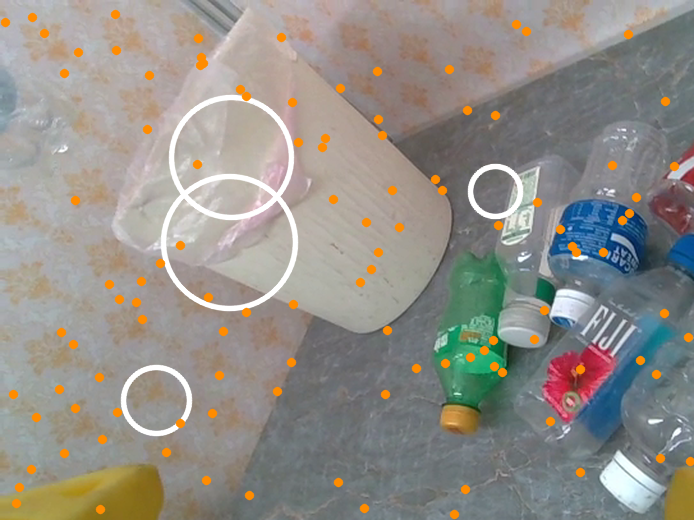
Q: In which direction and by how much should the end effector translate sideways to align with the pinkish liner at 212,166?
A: Roughly 6.6 inches to the left for the pinkish liner at 212,166.
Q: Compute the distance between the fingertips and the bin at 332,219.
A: About 16.6 inches from the bin at 332,219.
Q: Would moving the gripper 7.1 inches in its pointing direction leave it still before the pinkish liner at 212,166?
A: Yes.
